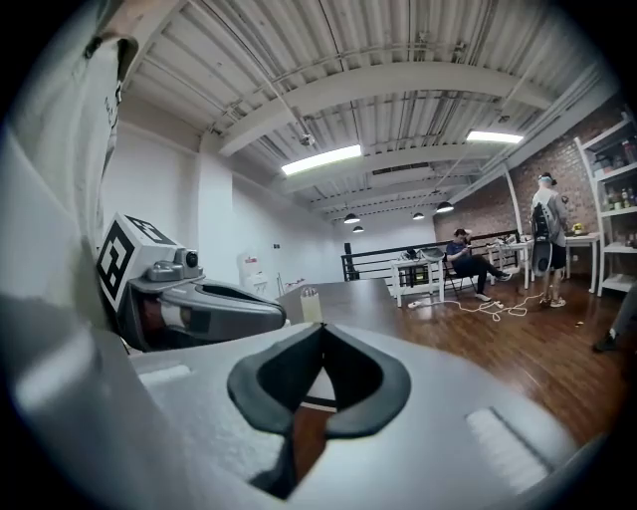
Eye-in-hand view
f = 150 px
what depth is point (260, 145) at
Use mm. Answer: Approx. 1979 mm.
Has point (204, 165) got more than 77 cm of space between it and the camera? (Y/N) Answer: Y.
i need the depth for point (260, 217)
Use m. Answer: Approx. 2.586 m.
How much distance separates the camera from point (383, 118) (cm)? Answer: Approx. 163.5 cm.
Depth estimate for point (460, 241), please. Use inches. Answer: Approx. 76.2 in.
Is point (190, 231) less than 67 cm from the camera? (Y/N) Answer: N.
